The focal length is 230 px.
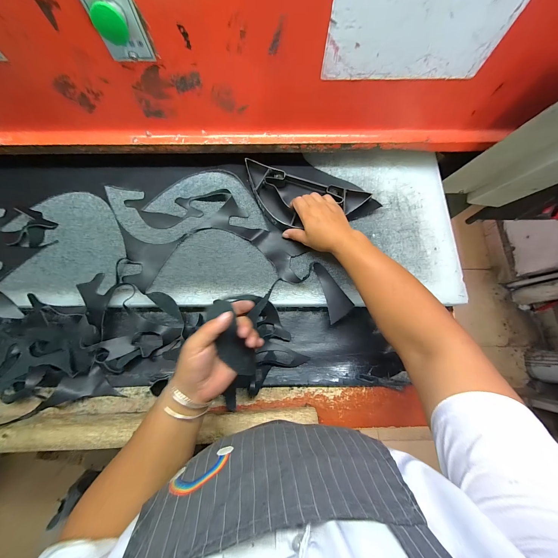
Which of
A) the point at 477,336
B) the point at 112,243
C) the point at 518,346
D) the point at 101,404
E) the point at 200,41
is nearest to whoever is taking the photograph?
the point at 200,41

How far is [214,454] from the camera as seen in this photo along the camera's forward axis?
24.1cm

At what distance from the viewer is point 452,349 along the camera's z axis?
270 mm

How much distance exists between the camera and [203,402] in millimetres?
298

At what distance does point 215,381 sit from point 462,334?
310 mm

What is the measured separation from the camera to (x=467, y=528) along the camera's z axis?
0.542 ft

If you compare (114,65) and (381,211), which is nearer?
(114,65)

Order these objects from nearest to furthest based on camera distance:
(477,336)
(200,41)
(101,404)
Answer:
(200,41), (101,404), (477,336)

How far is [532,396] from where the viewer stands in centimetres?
137.0

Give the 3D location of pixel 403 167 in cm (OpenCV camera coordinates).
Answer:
(28.4, -25.4, 53.3)

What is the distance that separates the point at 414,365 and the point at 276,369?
232mm

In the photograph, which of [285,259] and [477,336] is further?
[477,336]

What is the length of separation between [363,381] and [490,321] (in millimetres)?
1655

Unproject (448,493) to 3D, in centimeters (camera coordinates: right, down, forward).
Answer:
(13.7, 17.3, 19.0)

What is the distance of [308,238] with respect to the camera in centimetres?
42.5

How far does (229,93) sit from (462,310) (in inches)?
77.88

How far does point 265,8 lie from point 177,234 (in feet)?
1.207

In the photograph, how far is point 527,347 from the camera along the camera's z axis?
1409mm

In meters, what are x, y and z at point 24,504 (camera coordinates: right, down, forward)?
(-1.219, 1.078, 1.125)

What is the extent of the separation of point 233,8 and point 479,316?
2010 millimetres

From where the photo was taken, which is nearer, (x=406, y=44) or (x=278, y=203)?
(x=406, y=44)

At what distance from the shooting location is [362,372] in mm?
431

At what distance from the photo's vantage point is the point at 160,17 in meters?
0.299
